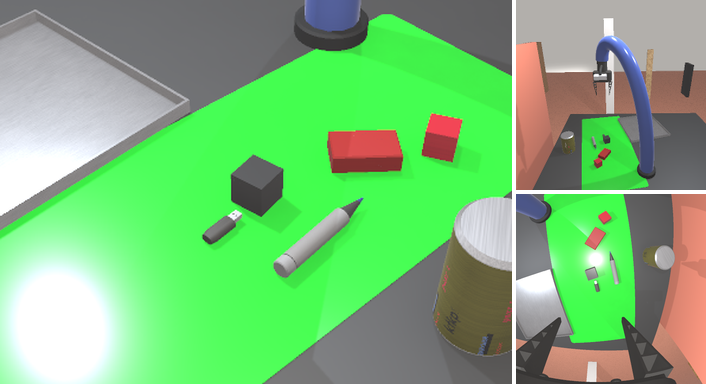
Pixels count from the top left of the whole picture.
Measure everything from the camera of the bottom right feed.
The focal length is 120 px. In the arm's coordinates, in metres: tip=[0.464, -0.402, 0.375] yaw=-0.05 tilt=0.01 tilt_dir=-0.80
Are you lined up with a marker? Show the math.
Marker: pixel (613, 269)
Where the gripper would land: (595, 274)
Error right in the image ~ 0.064 m
Error up in the image ~ 0.011 m
Image right, in the arm's axes = (cos(yaw), sin(yaw)) = (cos(-0.05), sin(-0.05)) = (0.999, -0.050)
Image up, in the arm's axes = (-sin(yaw), cos(yaw)) = (0.050, 0.999)
Move = error right * image right + error up * image up = 0.064 * (0.999, -0.050) + 0.011 * (0.050, 0.999) = (0.064, 0.008) m
Goal = tip + move = (0.464, -0.402) + (0.064, 0.008) = (0.528, -0.394) m
Length of the move = sqrt(0.064**2 + 0.008**2) = 0.064 m
Lined up (within 0.02 m)? 0.064 >= 0.02, so no
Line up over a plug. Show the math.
Plug: pixel (596, 286)
Where the gripper would land: (595, 274)
Error right in the image ~ 0.004 m
Error up in the image ~ -0.051 m
Image right, in the arm's axes = (cos(yaw), sin(yaw)) = (cos(-0.05), sin(-0.05)) = (0.999, -0.050)
Image up, in the arm's axes = (-sin(yaw), cos(yaw)) = (0.050, 0.999)
Move = error right * image right + error up * image up = 0.004 * (0.999, -0.050) + (-0.051) * (0.050, 0.999) = (0.001, -0.051) m
Goal = tip + move = (0.464, -0.402) + (0.001, -0.051) = (0.465, -0.453) m
Length of the move = sqrt(0.001**2 + (-0.051)**2) = 0.051 m
Lined up already (within 0.02 m)? 0.051 >= 0.02, so no
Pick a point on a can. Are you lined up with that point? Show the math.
Can: pixel (659, 257)
Where the gripper would land: (595, 274)
Error right in the image ~ 0.185 m
Error up in the image ~ 0.064 m
Image right, in the arm's axes = (cos(yaw), sin(yaw)) = (cos(-0.05), sin(-0.05)) = (0.999, -0.050)
Image up, in the arm's axes = (-sin(yaw), cos(yaw)) = (0.050, 0.999)
Move = error right * image right + error up * image up = 0.185 * (0.999, -0.050) + 0.064 * (0.050, 0.999) = (0.188, 0.055) m
Goal = tip + move = (0.464, -0.402) + (0.188, 0.055) = (0.652, -0.347) m
Length of the move = sqrt(0.188**2 + 0.055**2) = 0.196 m
Lined up (within 0.02 m)? 0.196 >= 0.02, so no
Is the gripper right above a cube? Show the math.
Cube: pixel (591, 273)
Where the gripper would land: (595, 274)
Error right in the image ~ -0.014 m
Error up in the image ~ 0.001 m
Image right, in the arm's axes = (cos(yaw), sin(yaw)) = (cos(-0.05), sin(-0.05)) = (0.999, -0.050)
Image up, in the arm's axes = (-sin(yaw), cos(yaw)) = (0.050, 0.999)
Move = error right * image right + error up * image up = -0.014 * (0.999, -0.050) + 0.001 * (0.050, 0.999) = (-0.014, 0.002) m
Goal = tip + move = (0.464, -0.402) + (-0.014, 0.002) = (0.450, -0.400) m
Length of the move = sqrt((-0.014)**2 + 0.002**2) = 0.014 m
Lined up (within 0.02 m)? 0.014 < 0.02, so yes
